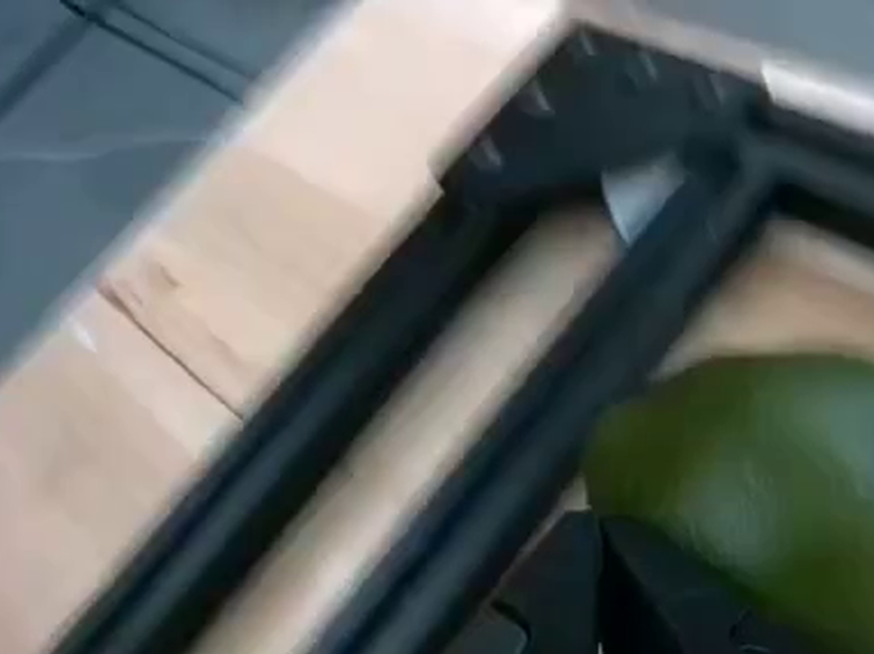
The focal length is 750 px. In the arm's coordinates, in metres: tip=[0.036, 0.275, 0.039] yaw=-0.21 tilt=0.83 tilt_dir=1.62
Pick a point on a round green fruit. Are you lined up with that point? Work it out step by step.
Round green fruit: pixel (859, 528)
Where the gripper would land if lowered vertically: (658, 613)
Offset right in the image ≈ 0.035 m
Offset up in the image ≈ 0.000 m
Image right, in the arm's axes = (cos(yaw), sin(yaw)) = (cos(-0.21), sin(-0.21)) = (0.978, -0.208)
Image up, in the arm's axes = (-sin(yaw), cos(yaw)) = (0.208, 0.978)
Move = offset right * image right + offset up * image up = 0.035 * (0.978, -0.208) + 0.000 * (0.208, 0.978) = (0.034, -0.007) m
Target = tip + move = (0.036, 0.275) + (0.034, -0.007) = (0.070, 0.268) m
Length of the move = sqrt(0.034^2 + (-0.007)^2) = 0.035 m
Lined up (within 0.02 m)? 0.035 >= 0.02, so no
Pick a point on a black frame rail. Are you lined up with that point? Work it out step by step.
Black frame rail: pixel (489, 460)
Where the gripper would land if lowered vertically: (658, 613)
Offset right in the image ≈ -0.031 m
Offset up in the image ≈ 0.031 m
Image right, in the arm's axes = (cos(yaw), sin(yaw)) = (cos(-0.21), sin(-0.21)) = (0.978, -0.208)
Image up, in the arm's axes = (-sin(yaw), cos(yaw)) = (0.208, 0.978)
Move = offset right * image right + offset up * image up = -0.031 * (0.978, -0.208) + 0.031 * (0.208, 0.978) = (-0.024, 0.037) m
Target = tip + move = (0.036, 0.275) + (-0.024, 0.037) = (0.012, 0.312) m
Length of the move = sqrt((-0.024)^2 + 0.037^2) = 0.044 m
Lined up (within 0.02 m)? 0.044 >= 0.02, so no
